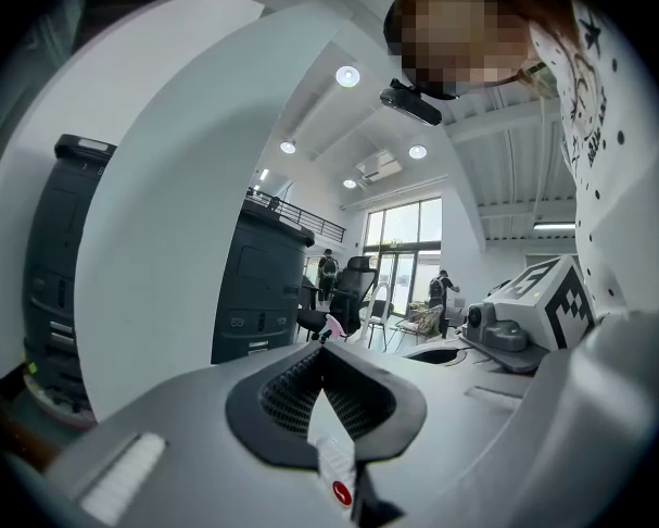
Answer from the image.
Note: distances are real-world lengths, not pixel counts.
How far is pixel column 296, row 241 located from pixel column 357, row 238?
Answer:
Roughly 21.0 ft in a straight line.
Is pixel column 472, row 297 out past 6 ft from the camera? (Y/N)
Answer:
Y.
Distance from the tall dark grey machine at column 261, row 281 to pixel column 338, row 160?
Answer:
Best guess: 20.5 ft.
